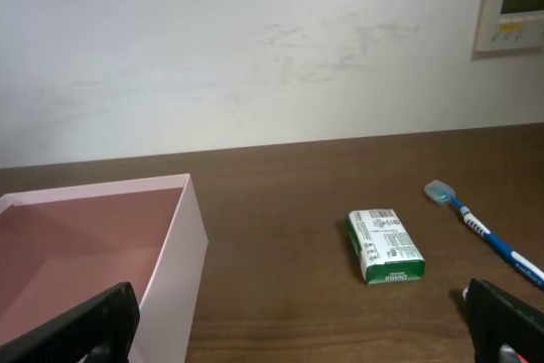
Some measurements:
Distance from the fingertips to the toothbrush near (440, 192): 14.9 inches.
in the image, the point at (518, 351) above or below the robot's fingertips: Below.
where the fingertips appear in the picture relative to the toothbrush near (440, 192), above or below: Below.
